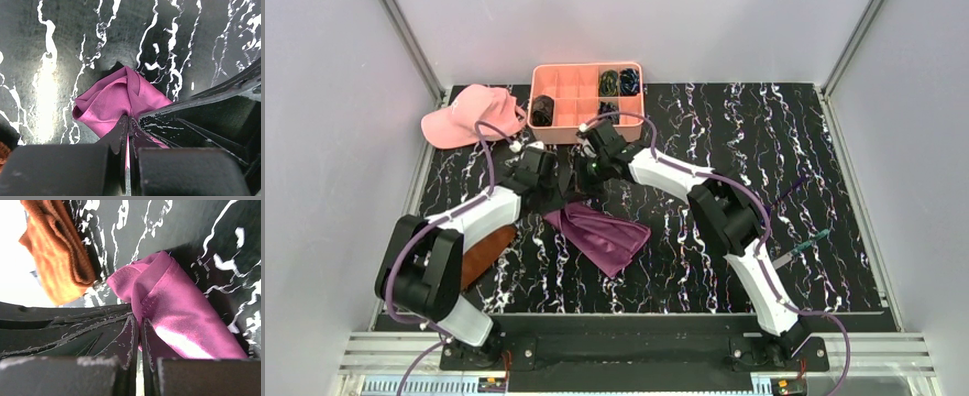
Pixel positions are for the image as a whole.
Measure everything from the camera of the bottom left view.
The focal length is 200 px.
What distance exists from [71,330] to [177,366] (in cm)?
10.3

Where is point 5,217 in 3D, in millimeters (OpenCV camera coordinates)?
(-273, -175, 453)

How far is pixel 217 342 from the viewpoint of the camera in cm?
14.6

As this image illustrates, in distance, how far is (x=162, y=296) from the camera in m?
0.15

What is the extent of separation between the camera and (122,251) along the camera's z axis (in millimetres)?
216

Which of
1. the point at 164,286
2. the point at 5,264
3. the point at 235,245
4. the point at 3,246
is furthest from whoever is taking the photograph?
the point at 5,264

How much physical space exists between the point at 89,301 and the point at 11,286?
37.1 centimetres

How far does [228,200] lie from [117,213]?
0.11 m

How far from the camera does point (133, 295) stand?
150 millimetres

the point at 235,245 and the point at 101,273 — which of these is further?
the point at 101,273

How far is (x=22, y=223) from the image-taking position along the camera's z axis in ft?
1.58

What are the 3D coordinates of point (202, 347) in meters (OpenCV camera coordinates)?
(0.055, 0.038, 0.154)

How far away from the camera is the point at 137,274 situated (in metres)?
0.17

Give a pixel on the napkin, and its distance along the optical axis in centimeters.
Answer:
(176, 312), 15.5 centimeters

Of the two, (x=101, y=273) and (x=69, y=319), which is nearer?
(x=69, y=319)

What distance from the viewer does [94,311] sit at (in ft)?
0.48

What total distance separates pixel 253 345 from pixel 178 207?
114 mm

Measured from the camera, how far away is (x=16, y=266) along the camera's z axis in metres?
0.55
